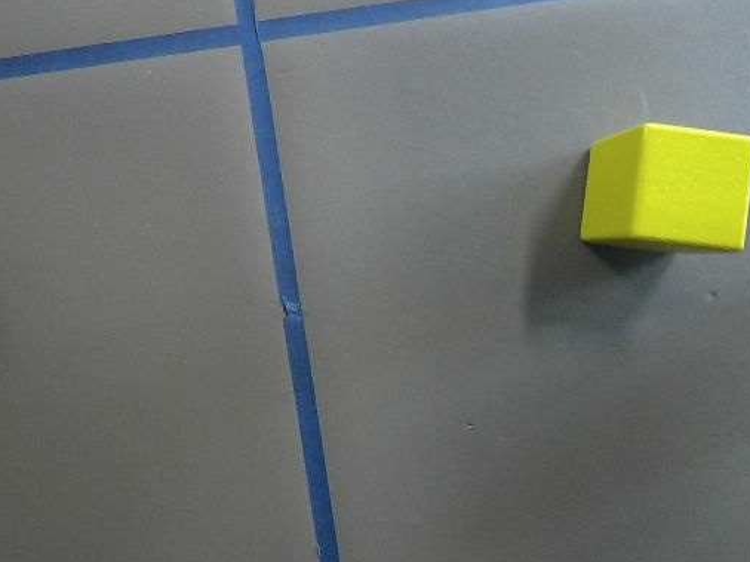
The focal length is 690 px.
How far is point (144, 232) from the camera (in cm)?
33.3
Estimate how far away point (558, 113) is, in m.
0.337
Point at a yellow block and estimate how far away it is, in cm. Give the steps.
Pixel: (669, 189)
Edges: (662, 249), (674, 125)
Size in pixels = √((674 − 662)² + (249 − 125)²) = 125 px
True size ≈ 5.2 cm
Depth = focal length × true size / size in pixels = 690 × 5.2 / 125 = 28.7 cm
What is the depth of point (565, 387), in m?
0.342
